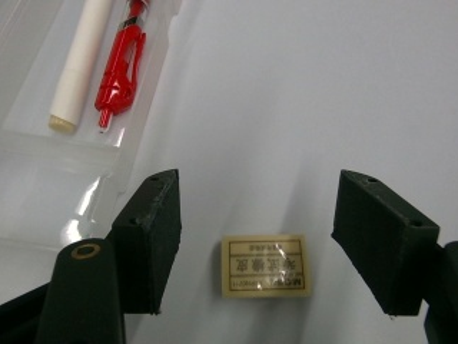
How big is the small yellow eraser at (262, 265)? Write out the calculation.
Actual size ≈ 3.0 cm
Endpoints: (223, 267), (304, 264)
Size in the image = sqrt((304 - 223)^2 + (267 - 264)^2) = 81 px
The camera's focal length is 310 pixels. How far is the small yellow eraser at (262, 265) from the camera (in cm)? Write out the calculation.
Distance from the camera = focal length * actual size / size in the image = 310 * 3.0 / 81 = 11.5 cm
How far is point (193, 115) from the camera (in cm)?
15.3
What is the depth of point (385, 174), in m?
0.142
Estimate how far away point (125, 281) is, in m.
0.070
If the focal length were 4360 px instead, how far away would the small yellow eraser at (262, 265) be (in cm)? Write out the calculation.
Distance from the camera = focal length * actual size / size in the image = 4360 * 3.0 / 81 = 161.5 cm
